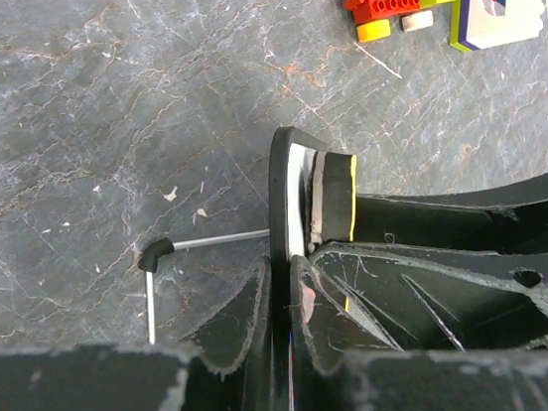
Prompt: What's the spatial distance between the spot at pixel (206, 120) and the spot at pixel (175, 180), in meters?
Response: They're about 0.046 meters apart.

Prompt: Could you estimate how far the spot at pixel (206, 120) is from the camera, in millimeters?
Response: Roughly 293 millimeters from the viewpoint.

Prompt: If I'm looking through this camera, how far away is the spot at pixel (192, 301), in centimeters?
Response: 29.5 centimeters.

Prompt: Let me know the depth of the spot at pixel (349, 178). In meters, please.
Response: The camera is 0.170 meters from the spot at pixel (349, 178).

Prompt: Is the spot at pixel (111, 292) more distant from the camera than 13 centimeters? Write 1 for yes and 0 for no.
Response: 1

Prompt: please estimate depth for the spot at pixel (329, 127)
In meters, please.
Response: Approximately 0.358 meters.

